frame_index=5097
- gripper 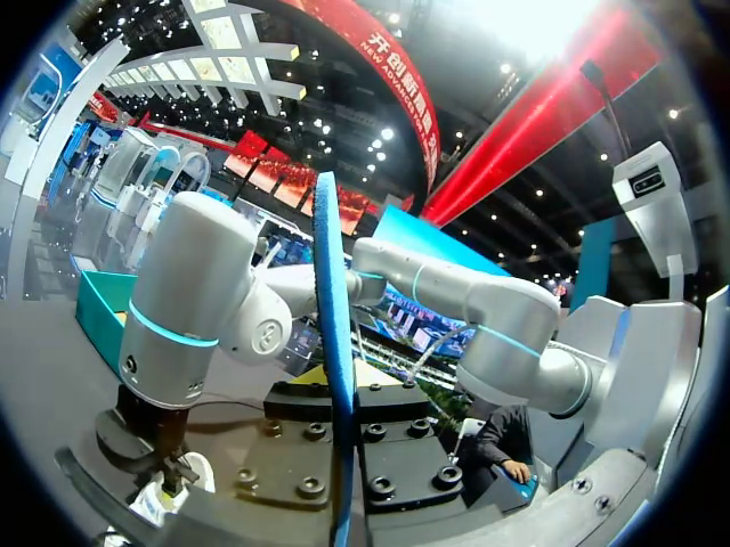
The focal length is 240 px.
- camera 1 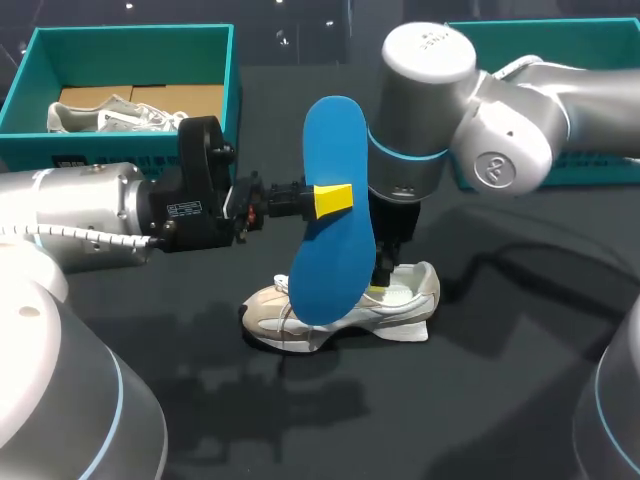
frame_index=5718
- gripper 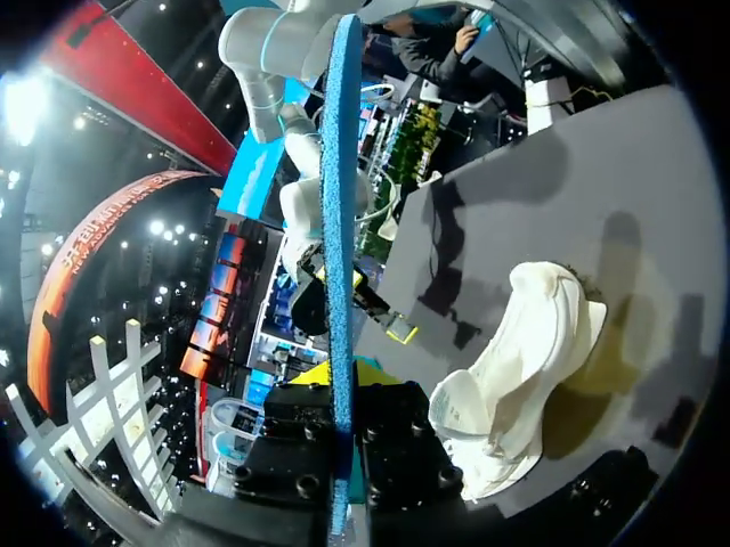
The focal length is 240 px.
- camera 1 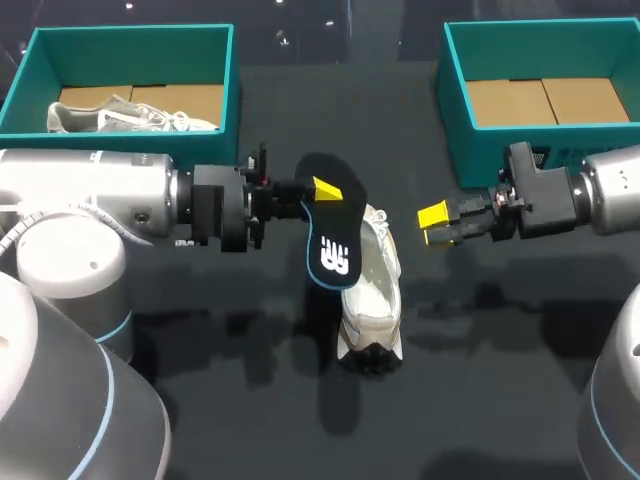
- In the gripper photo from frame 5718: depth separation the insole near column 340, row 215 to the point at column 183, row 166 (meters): 3.7
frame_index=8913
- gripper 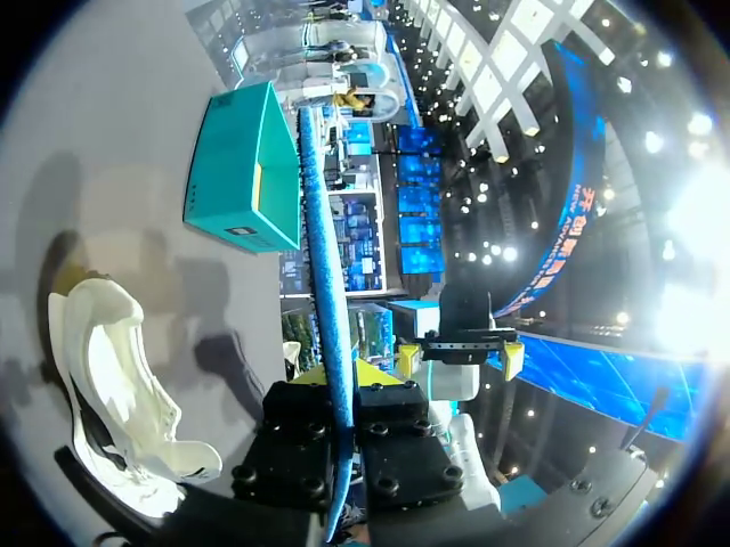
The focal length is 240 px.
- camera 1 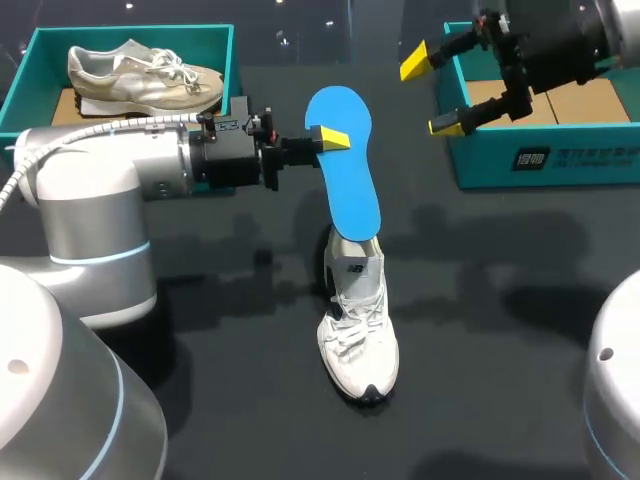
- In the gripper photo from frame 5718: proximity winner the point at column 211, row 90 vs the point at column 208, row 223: point at column 211, row 90
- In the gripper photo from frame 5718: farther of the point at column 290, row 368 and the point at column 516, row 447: point at column 290, row 368
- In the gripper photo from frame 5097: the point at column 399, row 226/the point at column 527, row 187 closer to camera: point at column 399, row 226
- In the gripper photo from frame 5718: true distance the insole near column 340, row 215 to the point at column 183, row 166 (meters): 5.6
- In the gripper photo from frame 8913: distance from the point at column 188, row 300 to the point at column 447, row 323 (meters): 0.4
